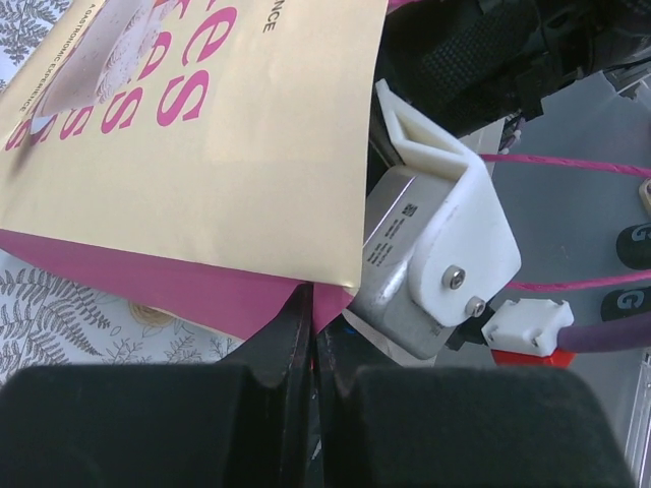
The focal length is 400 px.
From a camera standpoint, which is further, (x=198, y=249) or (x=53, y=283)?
(x=53, y=283)

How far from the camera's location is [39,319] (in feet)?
0.96

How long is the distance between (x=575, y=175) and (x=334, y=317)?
2.014ft

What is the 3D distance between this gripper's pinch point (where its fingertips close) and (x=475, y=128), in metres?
0.09

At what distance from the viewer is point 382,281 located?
0.309ft

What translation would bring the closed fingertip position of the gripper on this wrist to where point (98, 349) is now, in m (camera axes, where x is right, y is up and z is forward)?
(-0.168, -0.060, 0.156)

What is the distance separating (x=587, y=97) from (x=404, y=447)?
750 mm

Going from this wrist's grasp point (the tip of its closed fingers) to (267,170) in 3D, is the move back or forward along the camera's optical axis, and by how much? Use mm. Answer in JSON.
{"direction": "back", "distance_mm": 38}

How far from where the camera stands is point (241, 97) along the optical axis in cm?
11.9

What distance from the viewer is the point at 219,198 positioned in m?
0.12

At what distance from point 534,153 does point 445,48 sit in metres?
0.49

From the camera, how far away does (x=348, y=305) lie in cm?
10.2

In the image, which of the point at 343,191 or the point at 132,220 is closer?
the point at 343,191

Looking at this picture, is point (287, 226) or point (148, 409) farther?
point (287, 226)

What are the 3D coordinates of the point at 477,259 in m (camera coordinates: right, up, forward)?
(0.040, -0.003, 0.098)

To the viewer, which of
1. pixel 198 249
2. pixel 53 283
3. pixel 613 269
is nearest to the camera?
pixel 198 249

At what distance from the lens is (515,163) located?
52.4 centimetres

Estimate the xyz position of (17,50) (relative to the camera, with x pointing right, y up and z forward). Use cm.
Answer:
(-23.5, 15.5, 30.9)

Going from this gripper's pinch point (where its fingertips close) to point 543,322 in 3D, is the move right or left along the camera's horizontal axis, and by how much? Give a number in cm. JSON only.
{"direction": "right", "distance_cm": 6.1}

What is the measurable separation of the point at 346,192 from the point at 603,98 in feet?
2.38

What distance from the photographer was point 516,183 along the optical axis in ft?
1.70

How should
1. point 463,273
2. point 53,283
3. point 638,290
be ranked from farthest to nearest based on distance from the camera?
point 638,290, point 53,283, point 463,273

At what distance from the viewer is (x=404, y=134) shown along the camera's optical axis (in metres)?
0.11

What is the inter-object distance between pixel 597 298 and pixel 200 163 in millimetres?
620

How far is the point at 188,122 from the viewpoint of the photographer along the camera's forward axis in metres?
0.13

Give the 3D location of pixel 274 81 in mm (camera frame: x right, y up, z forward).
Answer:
(-12, 47, 113)

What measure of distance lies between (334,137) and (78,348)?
289mm
